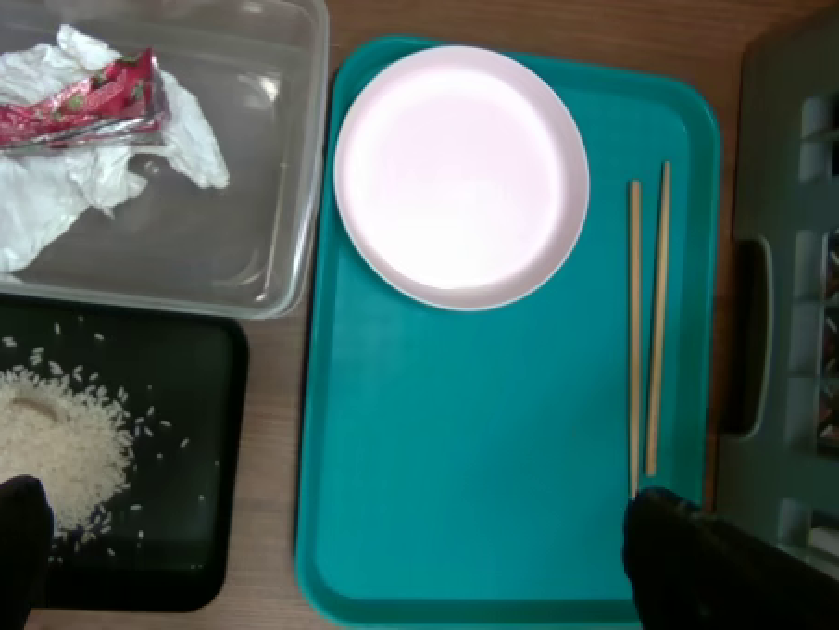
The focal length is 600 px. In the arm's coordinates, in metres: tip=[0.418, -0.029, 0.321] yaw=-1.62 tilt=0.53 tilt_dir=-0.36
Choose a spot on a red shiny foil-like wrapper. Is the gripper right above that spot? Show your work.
Red shiny foil-like wrapper: at (110, 108)
Spot straight below the gripper: (256, 368)
Offset right in the picture ≈ -0.092 m
Offset up in the picture ≈ 0.160 m
Picture right, in the arm's axes = (cos(yaw), sin(yaw)) = (cos(-1.62), sin(-1.62)) = (-0.049, -0.999)
Picture up, in the arm's axes = (-sin(yaw), cos(yaw)) = (0.999, -0.049)
Move = offset right · picture right + offset up · picture up = -0.092 · (-0.049, -0.999) + 0.160 · (0.999, -0.049) = (0.164, 0.084) m
Target = tip + move = (0.418, -0.029) + (0.164, 0.084) = (0.582, 0.055) m
Length of the move = √(0.164² + 0.084²) = 0.184 m
Lined up (within 0.02 m)? 0.184 ≥ 0.02, so no
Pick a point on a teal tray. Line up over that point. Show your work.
Teal tray: at (463, 499)
Spot straight below the gripper: (256, 368)
Offset right in the picture ≈ 0.151 m
Offset up in the picture ≈ -0.096 m
Picture right, in the arm's axes = (cos(yaw), sin(yaw)) = (cos(-1.62), sin(-1.62)) = (-0.049, -0.999)
Picture up, in the arm's axes = (-sin(yaw), cos(yaw)) = (0.999, -0.049)
Move = offset right · picture right + offset up · picture up = 0.151 · (-0.049, -0.999) + (-0.096) · (0.999, -0.049) = (-0.103, -0.146) m
Target = tip + move = (0.418, -0.029) + (-0.103, -0.146) = (0.315, -0.175) m
Length of the move = √((-0.103)² + (-0.146)²) = 0.179 m
Already lined up (within 0.02 m)? 0.179 ≥ 0.02, so no
